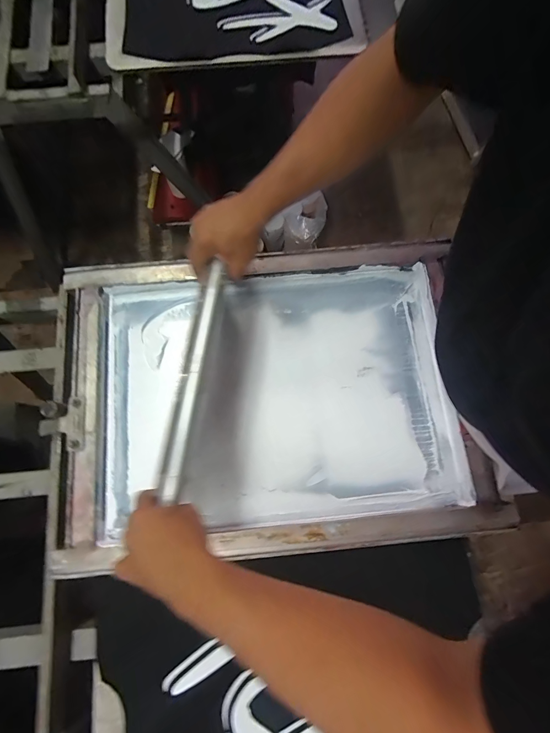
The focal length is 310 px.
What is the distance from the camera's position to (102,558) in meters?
0.423

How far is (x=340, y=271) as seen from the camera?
0.562m

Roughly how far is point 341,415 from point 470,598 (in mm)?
329

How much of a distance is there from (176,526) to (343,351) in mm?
369

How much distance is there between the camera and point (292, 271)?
21.80 inches

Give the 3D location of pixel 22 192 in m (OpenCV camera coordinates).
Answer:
(-1.076, -0.738, 1.380)

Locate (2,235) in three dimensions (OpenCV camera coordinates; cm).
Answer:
(-123.9, -59.0, 145.6)

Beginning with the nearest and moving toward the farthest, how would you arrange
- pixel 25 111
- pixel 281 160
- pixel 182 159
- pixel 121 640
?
pixel 281 160 → pixel 121 640 → pixel 25 111 → pixel 182 159

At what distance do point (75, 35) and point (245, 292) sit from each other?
32.91 inches

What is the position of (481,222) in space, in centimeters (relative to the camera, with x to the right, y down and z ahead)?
(25.2, -17.4, 38.8)

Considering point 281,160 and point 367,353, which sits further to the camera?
point 367,353

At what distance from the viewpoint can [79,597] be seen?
550mm

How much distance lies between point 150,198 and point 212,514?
50.90 inches

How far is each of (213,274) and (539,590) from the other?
1.569 m

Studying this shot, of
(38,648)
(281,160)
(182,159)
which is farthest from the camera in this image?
(182,159)

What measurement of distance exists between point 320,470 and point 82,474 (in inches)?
14.31

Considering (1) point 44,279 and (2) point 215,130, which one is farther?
(1) point 44,279

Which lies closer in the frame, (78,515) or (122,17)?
(78,515)

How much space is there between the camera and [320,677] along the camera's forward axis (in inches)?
7.29

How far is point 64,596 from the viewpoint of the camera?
1.769ft

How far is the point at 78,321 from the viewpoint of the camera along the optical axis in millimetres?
519

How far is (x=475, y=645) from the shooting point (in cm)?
19.7

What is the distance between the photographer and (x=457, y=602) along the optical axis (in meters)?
0.435
